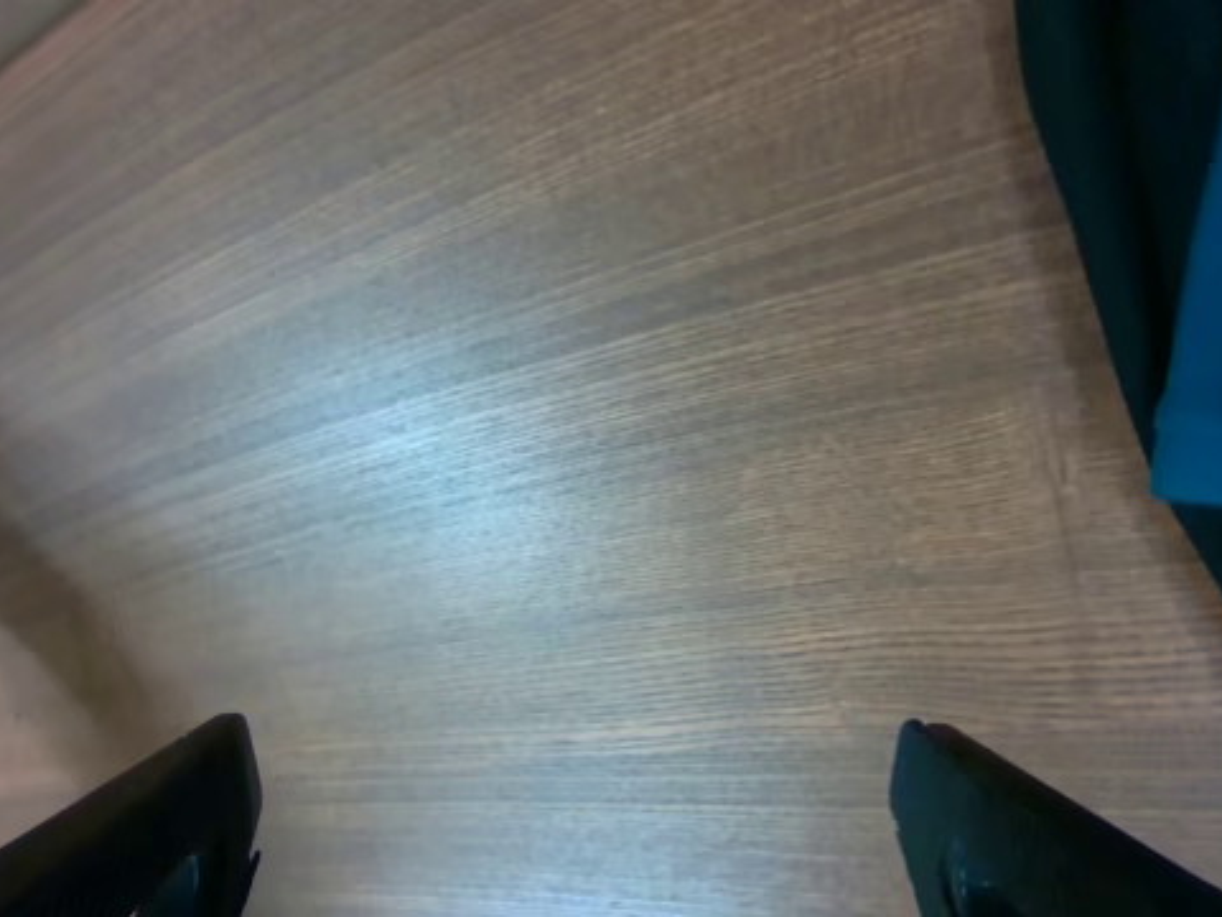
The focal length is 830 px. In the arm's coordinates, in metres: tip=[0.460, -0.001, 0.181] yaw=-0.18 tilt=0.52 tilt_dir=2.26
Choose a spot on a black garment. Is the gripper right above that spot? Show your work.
Black garment: at (1123, 59)
Going straight down, the gripper lands at: (830, 509)
Gap right in the picture: about 0.072 m
Gap up in the picture: about 0.125 m
Picture right, in the arm's axes = (cos(yaw), sin(yaw)) = (cos(-0.18), sin(-0.18)) = (0.984, -0.179)
Picture up, in the arm's axes = (-sin(yaw), cos(yaw)) = (0.179, 0.984)
Move = gap right * picture right + gap up * picture up = 0.072 * (0.984, -0.179) + 0.125 * (0.179, 0.984) = (0.093, 0.110) m
Target = tip + move = (0.460, -0.001) + (0.093, 0.110) = (0.553, 0.109) m
Length of the move = sqrt(0.093^2 + 0.110^2) = 0.144 m
Lined up (within 0.02 m)? 0.144 >= 0.02, so no
